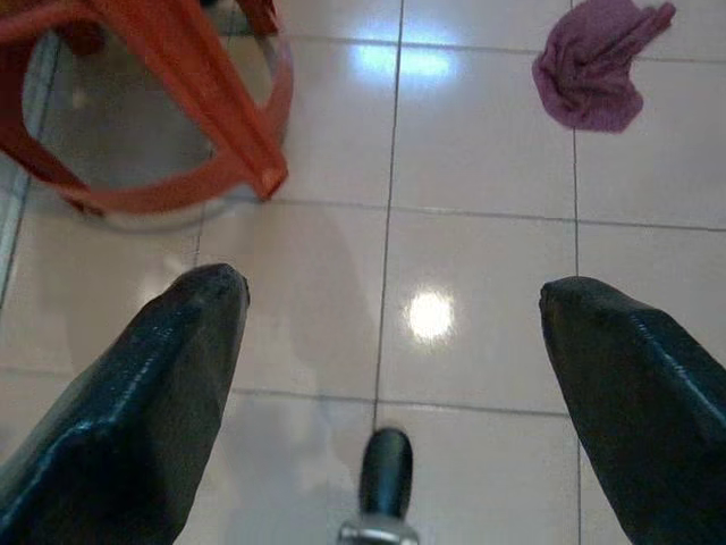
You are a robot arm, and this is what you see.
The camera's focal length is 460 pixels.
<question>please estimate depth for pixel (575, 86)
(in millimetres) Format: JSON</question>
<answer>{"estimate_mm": 745}</answer>
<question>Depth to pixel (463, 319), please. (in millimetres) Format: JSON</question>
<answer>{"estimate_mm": 677}</answer>
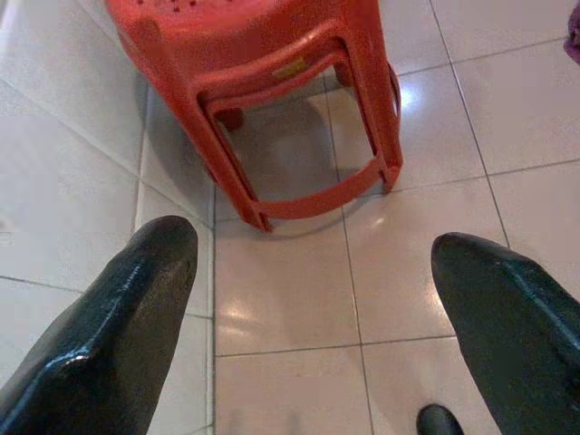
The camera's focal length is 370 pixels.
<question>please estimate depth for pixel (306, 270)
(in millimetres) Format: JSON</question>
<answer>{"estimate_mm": 761}</answer>
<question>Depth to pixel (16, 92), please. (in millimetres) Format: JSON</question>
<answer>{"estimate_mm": 382}</answer>
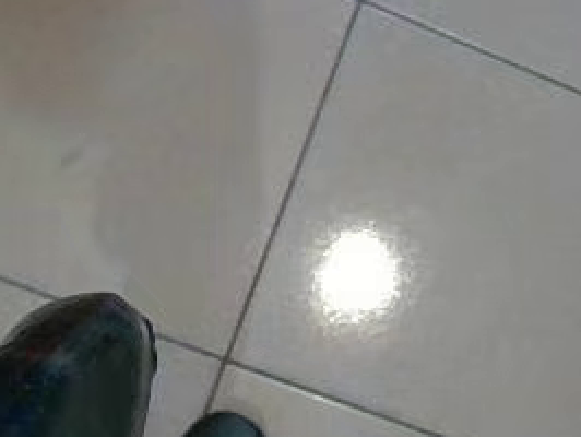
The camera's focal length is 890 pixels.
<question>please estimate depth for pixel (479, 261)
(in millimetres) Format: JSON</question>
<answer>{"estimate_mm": 662}</answer>
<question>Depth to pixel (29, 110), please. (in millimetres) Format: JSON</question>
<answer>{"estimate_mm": 668}</answer>
